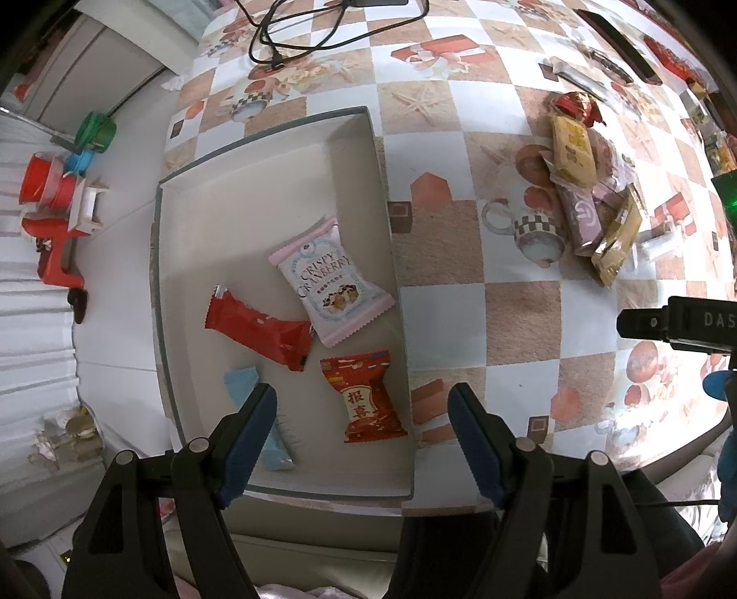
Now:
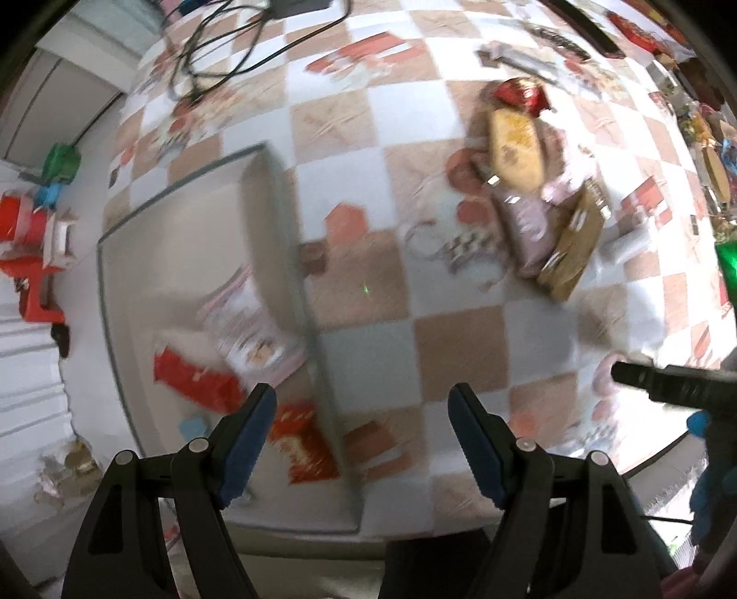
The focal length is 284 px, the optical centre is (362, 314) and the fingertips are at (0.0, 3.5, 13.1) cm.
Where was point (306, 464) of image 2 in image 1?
[371, 417]
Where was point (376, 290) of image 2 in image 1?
[454, 253]
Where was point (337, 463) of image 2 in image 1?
[401, 420]
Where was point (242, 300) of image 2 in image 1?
[326, 246]
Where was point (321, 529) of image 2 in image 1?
[370, 495]
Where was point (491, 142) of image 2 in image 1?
[554, 142]
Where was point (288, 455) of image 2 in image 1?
[353, 408]
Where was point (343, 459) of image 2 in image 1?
[409, 416]
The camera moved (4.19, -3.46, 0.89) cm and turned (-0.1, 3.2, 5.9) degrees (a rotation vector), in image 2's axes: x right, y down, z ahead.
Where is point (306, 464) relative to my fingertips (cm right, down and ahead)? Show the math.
Same point in image 1: (371, 417)
Lens distortion: too large to triangulate
Estimated depth ≈ 17.5 cm
Right of the camera ≈ -3.9 cm
Down from the camera ≈ 10.4 cm
Offset = (right, down, depth) − fingertips = (-3.9, 10.4, 17.5) − (0.0, 3.5, 13.1) = (-3.9, 6.9, 4.4) cm
Would the fingertips close on that exact spot? no
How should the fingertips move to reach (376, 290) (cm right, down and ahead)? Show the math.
Same point in image 1: (454, 253)
Lens distortion: too large to triangulate
Estimated depth ≈ 19.1 cm
Right of the camera = (x − centre x) × depth ÷ focal length = (376 − 362) × 19.1 ÷ 284 = 0.9 cm
Down from the camera = (y − centre y) × depth ÷ focal length = (290 − 314) × 19.1 ÷ 284 = -1.6 cm
Offset = (right, down, depth) − fingertips = (0.9, -1.6, 19.1) − (0.0, 3.5, 13.1) = (0.9, -5.1, 6.0) cm
Would the fingertips close on that exact spot? no
